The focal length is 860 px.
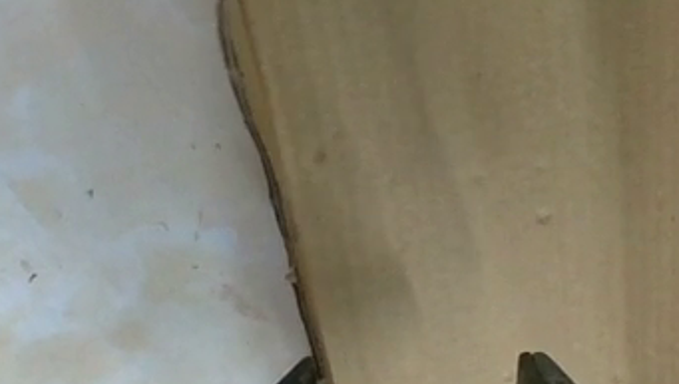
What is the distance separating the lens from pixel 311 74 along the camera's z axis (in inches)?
5.88

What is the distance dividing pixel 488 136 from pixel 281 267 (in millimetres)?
46

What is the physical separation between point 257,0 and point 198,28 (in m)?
0.01

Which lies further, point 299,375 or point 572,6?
point 572,6

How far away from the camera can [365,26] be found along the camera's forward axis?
148mm

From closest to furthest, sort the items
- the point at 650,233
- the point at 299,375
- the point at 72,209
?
the point at 299,375 → the point at 72,209 → the point at 650,233

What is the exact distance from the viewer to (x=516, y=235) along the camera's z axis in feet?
0.55

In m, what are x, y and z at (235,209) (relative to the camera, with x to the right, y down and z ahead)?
(-0.018, 0.004, 0.158)

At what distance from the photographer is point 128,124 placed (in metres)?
0.15

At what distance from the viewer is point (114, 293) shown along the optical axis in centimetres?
15.9

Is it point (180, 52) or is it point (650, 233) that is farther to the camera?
point (650, 233)

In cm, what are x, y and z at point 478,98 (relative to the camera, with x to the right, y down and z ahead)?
(2.6, -1.7, 15.6)

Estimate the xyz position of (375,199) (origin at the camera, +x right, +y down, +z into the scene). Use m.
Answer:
(0.007, 0.002, 0.160)

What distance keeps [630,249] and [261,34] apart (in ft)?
0.28

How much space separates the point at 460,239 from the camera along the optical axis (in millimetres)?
166

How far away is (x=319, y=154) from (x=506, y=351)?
0.06 metres

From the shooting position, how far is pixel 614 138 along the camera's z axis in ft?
0.54

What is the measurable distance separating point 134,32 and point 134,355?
60mm

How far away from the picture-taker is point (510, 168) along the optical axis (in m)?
0.16

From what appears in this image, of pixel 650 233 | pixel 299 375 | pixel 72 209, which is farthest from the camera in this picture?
pixel 650 233

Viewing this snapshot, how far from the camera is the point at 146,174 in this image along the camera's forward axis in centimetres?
15.3

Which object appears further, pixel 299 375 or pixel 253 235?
pixel 253 235

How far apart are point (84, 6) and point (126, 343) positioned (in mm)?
61
